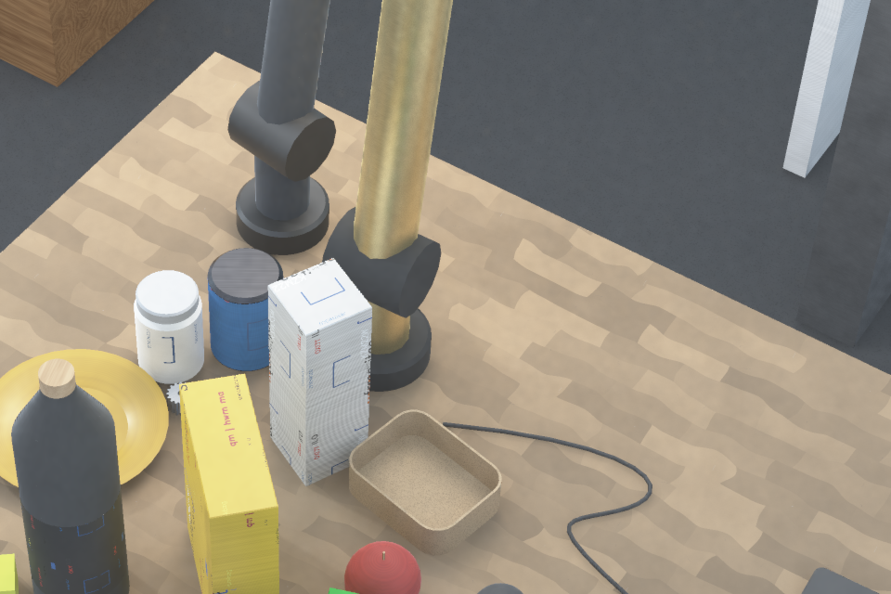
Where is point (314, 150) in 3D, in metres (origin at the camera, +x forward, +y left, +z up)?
(2.422, 0.133, 0.148)

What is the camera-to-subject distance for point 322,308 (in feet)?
7.08

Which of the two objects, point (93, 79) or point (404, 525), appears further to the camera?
point (93, 79)

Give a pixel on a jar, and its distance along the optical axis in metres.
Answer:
(169,327), 2.315 metres

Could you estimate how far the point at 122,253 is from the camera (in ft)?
8.19

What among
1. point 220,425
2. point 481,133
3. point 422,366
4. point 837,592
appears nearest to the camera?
point 220,425

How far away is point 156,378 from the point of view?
7.779 feet

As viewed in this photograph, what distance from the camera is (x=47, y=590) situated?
2.15m

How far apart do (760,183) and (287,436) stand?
1488mm

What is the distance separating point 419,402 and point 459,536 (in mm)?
177

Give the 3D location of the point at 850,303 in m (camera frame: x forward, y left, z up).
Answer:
(3.337, -0.566, -0.010)

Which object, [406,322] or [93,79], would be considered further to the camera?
[93,79]

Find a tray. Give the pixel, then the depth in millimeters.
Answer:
[424,482], 2310 millimeters

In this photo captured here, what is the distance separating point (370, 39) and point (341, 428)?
5.273ft

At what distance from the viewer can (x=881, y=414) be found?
2.40m

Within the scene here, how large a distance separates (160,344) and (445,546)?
0.34 metres

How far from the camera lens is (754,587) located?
224.8cm

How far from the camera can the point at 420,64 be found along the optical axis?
6.999 ft

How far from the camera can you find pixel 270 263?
2347mm
